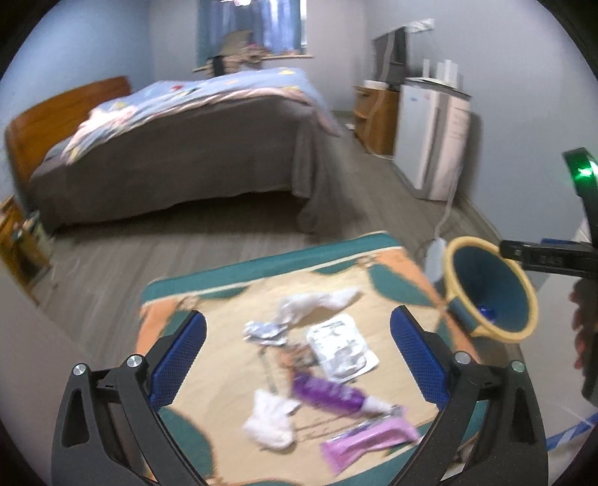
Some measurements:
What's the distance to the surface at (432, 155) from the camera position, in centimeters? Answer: 89.4 cm
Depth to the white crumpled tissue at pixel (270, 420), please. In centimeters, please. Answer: 21.2 cm
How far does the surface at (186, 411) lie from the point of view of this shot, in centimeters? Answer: 21.9 cm
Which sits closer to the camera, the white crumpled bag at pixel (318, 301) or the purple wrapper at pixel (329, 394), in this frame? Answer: the purple wrapper
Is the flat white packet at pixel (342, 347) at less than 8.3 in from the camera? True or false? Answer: false
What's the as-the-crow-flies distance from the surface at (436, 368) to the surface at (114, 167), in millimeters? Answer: 1145 mm
